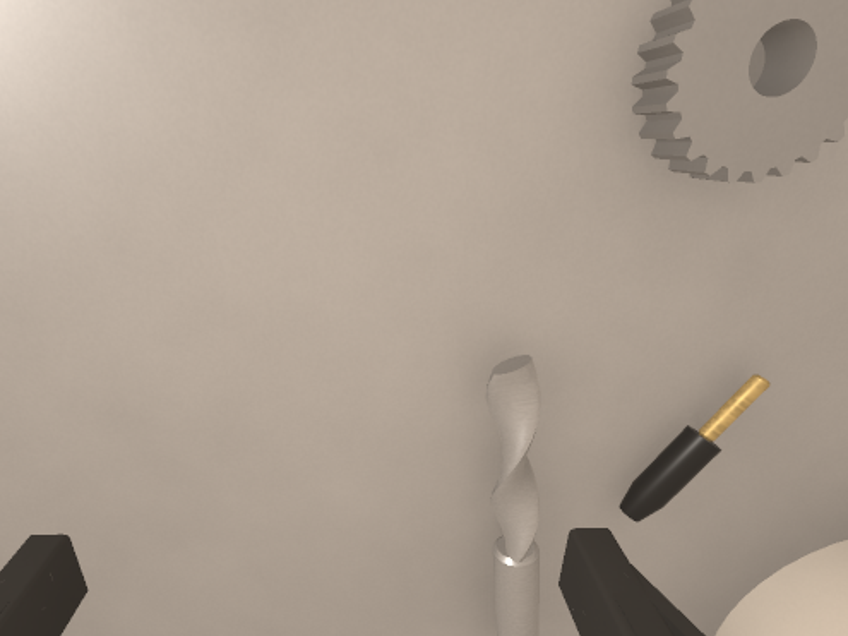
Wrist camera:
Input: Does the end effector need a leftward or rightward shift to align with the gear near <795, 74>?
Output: Right
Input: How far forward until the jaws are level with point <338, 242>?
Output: Approximately 3 cm
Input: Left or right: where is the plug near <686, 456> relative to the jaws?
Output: Right
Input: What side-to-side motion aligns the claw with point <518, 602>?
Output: 5 cm right
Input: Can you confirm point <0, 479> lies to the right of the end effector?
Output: No
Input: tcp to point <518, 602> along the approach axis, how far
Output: Approximately 2 cm
